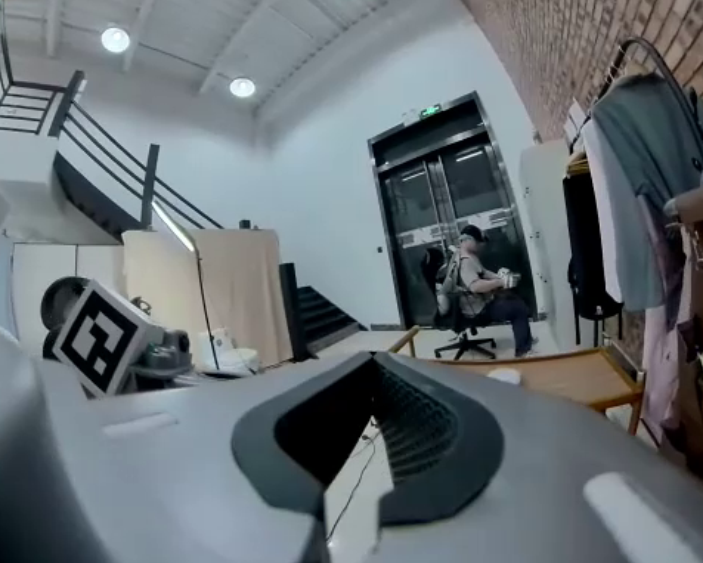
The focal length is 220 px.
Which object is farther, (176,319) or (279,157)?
(279,157)

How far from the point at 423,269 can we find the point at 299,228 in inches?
123.98

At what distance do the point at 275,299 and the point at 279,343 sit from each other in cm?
59.6

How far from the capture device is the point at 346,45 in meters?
3.157

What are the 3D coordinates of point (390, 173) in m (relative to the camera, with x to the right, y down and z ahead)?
(0.640, -1.808, 3.415)

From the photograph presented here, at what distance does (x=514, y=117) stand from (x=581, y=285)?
2678mm

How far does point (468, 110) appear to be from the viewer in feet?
7.951

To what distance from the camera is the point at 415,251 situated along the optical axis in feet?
11.141

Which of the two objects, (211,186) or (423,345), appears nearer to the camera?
(423,345)

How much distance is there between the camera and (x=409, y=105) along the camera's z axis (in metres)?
2.813

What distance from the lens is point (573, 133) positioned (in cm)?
97.2

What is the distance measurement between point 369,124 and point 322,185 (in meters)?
1.443

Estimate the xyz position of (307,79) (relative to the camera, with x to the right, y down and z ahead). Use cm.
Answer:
(-113.4, -453.6, 383.8)

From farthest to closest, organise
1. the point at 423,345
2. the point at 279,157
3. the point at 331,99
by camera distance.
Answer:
the point at 279,157
the point at 331,99
the point at 423,345

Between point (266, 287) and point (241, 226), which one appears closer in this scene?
point (266, 287)

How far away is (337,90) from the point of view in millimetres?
3494

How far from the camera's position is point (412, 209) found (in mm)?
3321

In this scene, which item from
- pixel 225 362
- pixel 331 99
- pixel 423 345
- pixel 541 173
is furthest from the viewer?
pixel 331 99

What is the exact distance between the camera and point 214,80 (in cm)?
347.7

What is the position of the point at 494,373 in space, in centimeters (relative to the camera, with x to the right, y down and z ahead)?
(42.2, 29.3, 58.8)

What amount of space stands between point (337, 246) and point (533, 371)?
373.8 centimetres

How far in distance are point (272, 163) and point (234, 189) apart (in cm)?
117.2

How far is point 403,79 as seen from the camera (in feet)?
9.005
